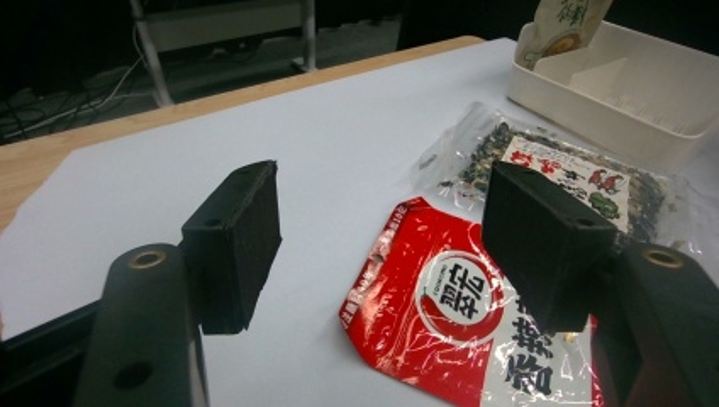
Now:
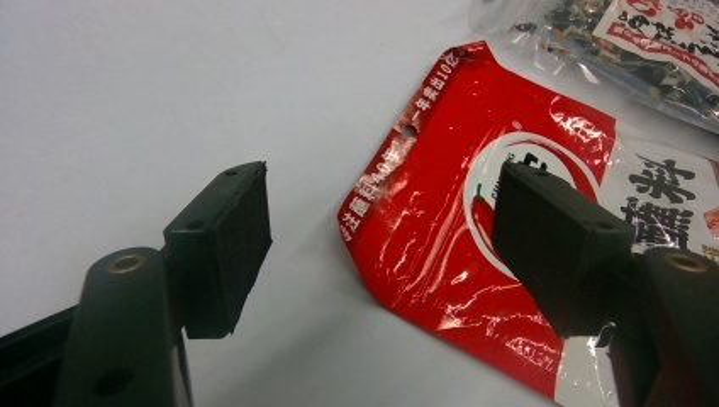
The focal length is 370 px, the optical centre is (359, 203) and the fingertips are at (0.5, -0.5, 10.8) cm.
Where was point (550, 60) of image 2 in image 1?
[465, 202]
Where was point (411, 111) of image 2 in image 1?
[378, 245]
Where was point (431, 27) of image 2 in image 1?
[388, 188]
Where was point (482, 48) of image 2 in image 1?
[420, 200]
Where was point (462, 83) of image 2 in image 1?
[410, 223]
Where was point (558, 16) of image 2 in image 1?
[467, 174]
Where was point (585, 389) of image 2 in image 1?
out of view
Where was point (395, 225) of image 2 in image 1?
[374, 317]
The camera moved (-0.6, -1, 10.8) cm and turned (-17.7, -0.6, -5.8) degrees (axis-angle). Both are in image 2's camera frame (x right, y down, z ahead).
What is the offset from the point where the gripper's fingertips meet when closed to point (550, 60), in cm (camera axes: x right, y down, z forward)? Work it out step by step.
Same point in image 1: (465, 202)
Lens distortion: small
With the camera's turn undone = (465, 202) rotated by (17.7, 0.6, 5.8) degrees = (480, 96)
Disparity in x = 480 - 550 = -70 px
Pixels from centre = 480 - 359 = 121 px
Depth = (focal length * move right - pixels from centre * move ahead) / disparity = (370 * (-0.6) - 121 * 10.8) / (-70) = (-222 - 1306.8) / (-70) = -1528.8 / (-70) = 21.8 cm
Right of the camera ≈ 11.3 cm
Down from the camera ≈ -8.6 cm
From the fingertips = (right, down, depth) - fingertips = (11.3, -8.6, 21.8) - (0.5, -0.5, 10.8) = (10.8, -8.1, 11.0) cm
Between the fingers? no
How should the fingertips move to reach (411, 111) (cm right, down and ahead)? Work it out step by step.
Same point in image 1: (378, 245)
Lens distortion: small
With the camera's turn undone = (378, 245) rotated by (17.7, 0.6, 5.8) degrees = (384, 132)
Disparity in x = 384 - 411 = -27 px
Pixels from centre = 384 - 359 = 25 px
Depth = (focal length * move right - pixels from centre * move ahead) / disparity = (370 * (-0.6) - 25 * 10.8) / (-27) = (-222 - 270) / (-27) = -492 / (-27) = 18.2 cm
Right of the camera = (x - centre x) * depth / focal length = (411 - 359) * 18.2 / 370 = 2.6 cm
Down from the camera = (y - centre y) * depth / focal length = (111 - 203) * 18.2 / 370 = -4.5 cm
From the fingertips = (right, down, depth) - fingertips = (2.6, -4.5, 18.2) - (0.5, -0.5, 10.8) = (2.1, -4.0, 7.4) cm
Between the fingers? no
